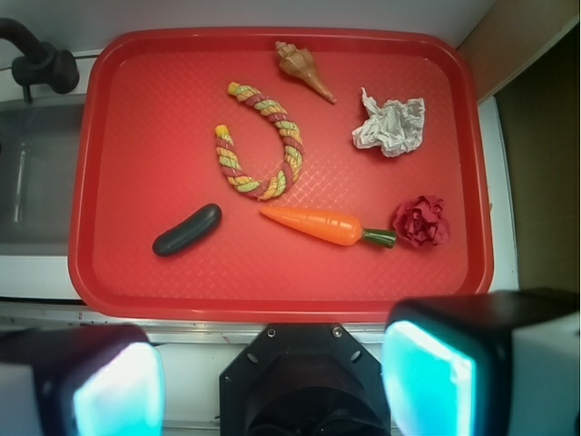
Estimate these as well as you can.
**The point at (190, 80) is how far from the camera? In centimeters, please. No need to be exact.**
Looks like 30 cm.

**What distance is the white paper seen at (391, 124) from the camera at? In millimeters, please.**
Maybe 280 mm.

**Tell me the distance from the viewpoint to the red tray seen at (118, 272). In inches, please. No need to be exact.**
Roughly 11 in.

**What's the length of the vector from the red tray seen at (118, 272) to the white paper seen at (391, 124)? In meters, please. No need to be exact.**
It comes to 0.29 m.

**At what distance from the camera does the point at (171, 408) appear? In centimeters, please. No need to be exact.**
I'd estimate 27 cm.

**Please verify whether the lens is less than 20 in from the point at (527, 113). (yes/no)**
yes

